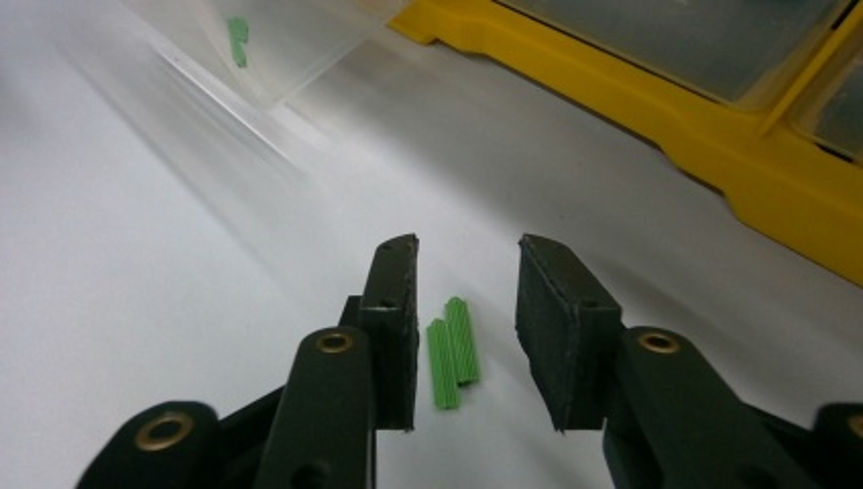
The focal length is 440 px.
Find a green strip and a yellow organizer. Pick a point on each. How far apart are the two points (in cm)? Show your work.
Green strip: at (458, 331), depth: about 12.8 cm
Yellow organizer: at (743, 125), depth: about 12.7 cm
Gap across the image: about 10.2 cm
Depth gap = 12.8 - 12.7 = 0.1 cm
Straight-line distance = sqrt(gap across the image^2 + depth gap^2) = sqrt(10.2^2 + 0.1^2) = 10.2 cm
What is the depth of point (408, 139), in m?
0.170
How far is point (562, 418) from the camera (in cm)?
7.9
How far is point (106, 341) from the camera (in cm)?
14.1
